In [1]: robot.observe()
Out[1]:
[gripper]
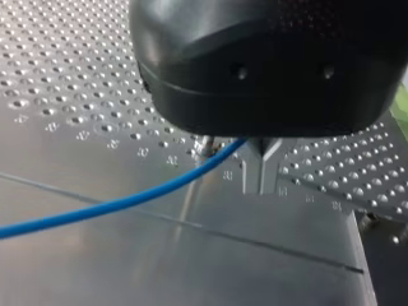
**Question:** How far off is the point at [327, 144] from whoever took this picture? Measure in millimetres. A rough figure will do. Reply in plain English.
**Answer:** Approximately 333 mm.

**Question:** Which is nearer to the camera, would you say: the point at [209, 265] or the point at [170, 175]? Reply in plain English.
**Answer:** It looks like the point at [209, 265] is nearer.

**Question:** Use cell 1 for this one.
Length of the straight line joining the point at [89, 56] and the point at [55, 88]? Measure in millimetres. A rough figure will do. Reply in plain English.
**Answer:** About 65 mm.

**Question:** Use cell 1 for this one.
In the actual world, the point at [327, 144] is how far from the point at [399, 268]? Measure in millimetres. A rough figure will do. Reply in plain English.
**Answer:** It comes to 133 mm.

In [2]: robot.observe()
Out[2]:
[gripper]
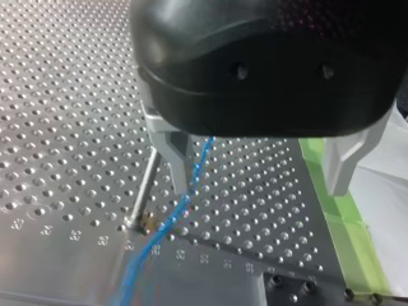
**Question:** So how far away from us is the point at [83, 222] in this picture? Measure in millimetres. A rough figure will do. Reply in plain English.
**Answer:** Somewhere near 305 mm.

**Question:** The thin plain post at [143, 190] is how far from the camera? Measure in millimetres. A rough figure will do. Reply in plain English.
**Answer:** About 297 mm from the camera.

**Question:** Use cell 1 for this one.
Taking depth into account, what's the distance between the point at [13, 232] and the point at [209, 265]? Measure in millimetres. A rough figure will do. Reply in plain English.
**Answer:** Somewhere around 96 mm.

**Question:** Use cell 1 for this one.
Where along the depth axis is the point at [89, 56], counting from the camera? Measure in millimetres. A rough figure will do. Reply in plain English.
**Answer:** Maybe 355 mm.

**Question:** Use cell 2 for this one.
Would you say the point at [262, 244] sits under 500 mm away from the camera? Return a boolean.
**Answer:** True

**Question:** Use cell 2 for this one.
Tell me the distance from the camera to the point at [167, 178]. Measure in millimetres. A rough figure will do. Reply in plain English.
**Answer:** 376 mm from the camera.

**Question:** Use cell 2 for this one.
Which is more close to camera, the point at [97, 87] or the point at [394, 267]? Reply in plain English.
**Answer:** The point at [394, 267].

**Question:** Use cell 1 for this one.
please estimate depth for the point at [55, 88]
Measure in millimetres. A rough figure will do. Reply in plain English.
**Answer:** That's 303 mm.

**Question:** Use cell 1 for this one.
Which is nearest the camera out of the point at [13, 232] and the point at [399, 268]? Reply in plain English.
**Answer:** Going with the point at [13, 232].

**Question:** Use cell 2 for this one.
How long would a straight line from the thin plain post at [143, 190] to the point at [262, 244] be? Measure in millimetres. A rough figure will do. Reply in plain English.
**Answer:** I'd say 122 mm.

